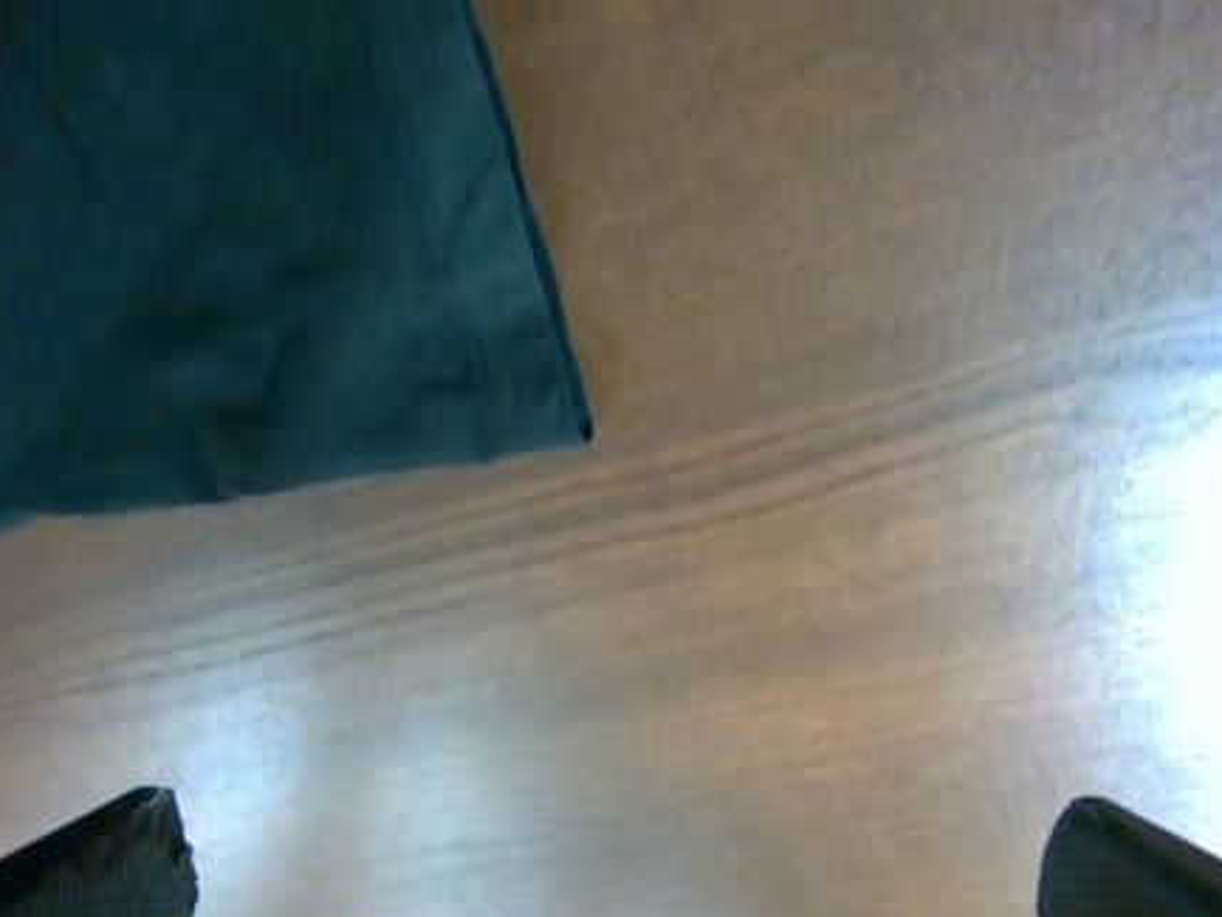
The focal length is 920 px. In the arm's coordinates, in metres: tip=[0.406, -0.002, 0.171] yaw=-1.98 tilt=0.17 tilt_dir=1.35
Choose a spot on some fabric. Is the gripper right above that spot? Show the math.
Fabric: pixel (136, 258)
Where the gripper would land: (727, 347)
Offset right in the picture ~ -0.175 m
Offset up in the picture ~ 0.019 m
Picture right, in the arm's axes = (cos(yaw), sin(yaw)) = (cos(-1.98), sin(-1.98)) = (-0.398, -0.917)
Picture up, in the arm's axes = (-sin(yaw), cos(yaw)) = (0.917, -0.398)
Move = offset right * picture right + offset up * picture up = -0.175 * (-0.398, -0.917) + 0.019 * (0.917, -0.398) = (0.087, 0.153) m
Target = tip + move = (0.406, -0.002) + (0.087, 0.153) = (0.493, 0.151) m
Distance to move = sqrt(0.087**2 + 0.153**2) = 0.176 m
Lined up (within 0.02 m)? 0.176 >= 0.02, so no
